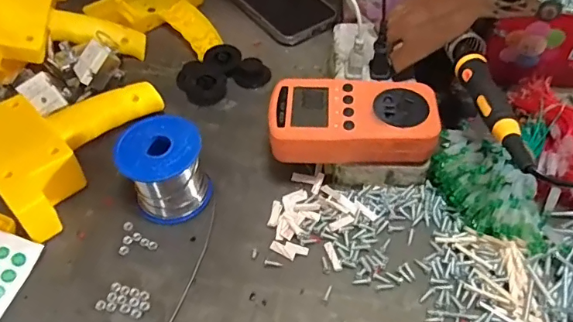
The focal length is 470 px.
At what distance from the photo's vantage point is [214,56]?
480 millimetres

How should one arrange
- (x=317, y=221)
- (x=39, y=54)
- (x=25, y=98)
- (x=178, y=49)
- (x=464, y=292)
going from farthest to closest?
(x=178, y=49)
(x=39, y=54)
(x=25, y=98)
(x=317, y=221)
(x=464, y=292)

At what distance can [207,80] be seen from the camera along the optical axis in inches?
18.05

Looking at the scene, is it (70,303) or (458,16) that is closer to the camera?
(70,303)

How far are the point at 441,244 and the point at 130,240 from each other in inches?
9.45

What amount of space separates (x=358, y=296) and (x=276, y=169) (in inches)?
4.98

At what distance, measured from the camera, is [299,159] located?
14.22 inches

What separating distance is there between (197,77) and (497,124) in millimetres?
276

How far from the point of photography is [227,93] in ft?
1.53

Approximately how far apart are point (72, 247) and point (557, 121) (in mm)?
406

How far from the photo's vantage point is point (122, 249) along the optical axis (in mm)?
359

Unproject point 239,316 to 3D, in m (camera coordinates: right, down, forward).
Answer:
(-0.033, 0.109, 0.328)

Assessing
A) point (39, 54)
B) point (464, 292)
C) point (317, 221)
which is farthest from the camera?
point (39, 54)

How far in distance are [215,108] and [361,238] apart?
193 millimetres

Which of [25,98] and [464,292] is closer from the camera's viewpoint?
[464,292]

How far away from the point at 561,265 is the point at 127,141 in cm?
33.1

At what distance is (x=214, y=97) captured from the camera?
0.46 m

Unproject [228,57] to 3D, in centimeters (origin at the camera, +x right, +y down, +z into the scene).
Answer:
(-6.0, -10.6, 47.8)

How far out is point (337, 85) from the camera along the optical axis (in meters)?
0.37

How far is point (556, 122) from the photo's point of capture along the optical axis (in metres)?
0.39

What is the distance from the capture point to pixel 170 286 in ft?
1.12

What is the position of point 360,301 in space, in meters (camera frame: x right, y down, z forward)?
(0.053, 0.100, 0.333)

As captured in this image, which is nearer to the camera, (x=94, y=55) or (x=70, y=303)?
(x=70, y=303)
